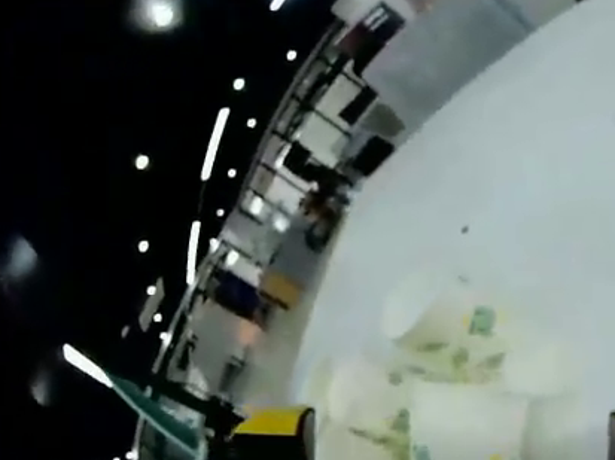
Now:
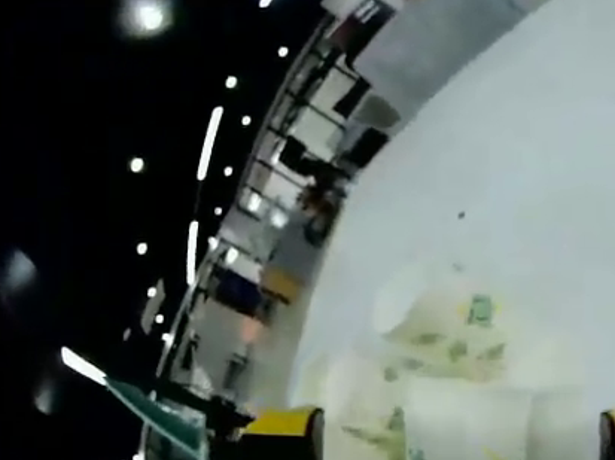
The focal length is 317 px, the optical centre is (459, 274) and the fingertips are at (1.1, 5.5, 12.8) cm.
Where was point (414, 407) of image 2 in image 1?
[420, 408]
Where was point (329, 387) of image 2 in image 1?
[334, 391]
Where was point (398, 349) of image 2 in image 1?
[404, 355]
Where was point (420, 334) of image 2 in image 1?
[426, 342]
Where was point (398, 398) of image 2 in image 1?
[403, 400]
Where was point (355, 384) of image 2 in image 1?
[361, 388]
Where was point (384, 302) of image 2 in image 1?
[393, 309]
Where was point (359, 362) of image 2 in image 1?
[367, 366]
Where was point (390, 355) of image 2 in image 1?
[397, 360]
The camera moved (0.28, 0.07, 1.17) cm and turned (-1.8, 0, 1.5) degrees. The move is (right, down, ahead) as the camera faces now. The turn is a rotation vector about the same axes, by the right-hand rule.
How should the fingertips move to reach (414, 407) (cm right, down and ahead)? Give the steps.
In image 1: (420, 408)
Lens distortion: too large to triangulate
Depth by eye ≈ 14.0 cm
Right of the camera ≈ -2.1 cm
Down from the camera ≈ 6.3 cm
Offset = (right, down, depth) - fingertips = (-2.1, 6.3, 14.0) - (1.1, 5.5, 12.8) = (-3.2, 0.8, 1.2) cm
Would closing now pinch that exact spot? maybe
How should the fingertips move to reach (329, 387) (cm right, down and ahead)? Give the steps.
In image 1: (334, 391)
Lens distortion: too large to triangulate
Depth by eye ≈ 18.1 cm
Right of the camera ≈ -8.3 cm
Down from the camera ≈ 7.2 cm
Offset = (right, down, depth) - fingertips = (-8.3, 7.2, 18.1) - (1.1, 5.5, 12.8) = (-9.4, 1.7, 5.3) cm
Would closing now pinch that exact spot? no
